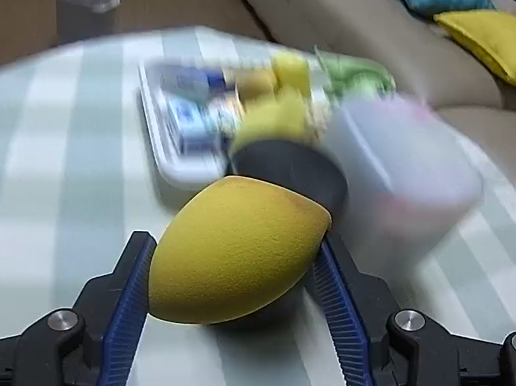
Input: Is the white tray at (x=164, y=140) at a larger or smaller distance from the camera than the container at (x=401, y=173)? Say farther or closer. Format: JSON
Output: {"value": "farther"}
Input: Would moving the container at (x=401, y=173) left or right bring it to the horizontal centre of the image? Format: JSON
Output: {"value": "left"}
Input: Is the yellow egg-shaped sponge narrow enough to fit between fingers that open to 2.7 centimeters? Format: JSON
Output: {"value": false}
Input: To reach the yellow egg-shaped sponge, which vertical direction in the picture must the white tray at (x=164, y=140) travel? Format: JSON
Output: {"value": "down"}
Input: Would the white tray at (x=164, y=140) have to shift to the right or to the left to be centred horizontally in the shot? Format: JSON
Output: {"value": "right"}
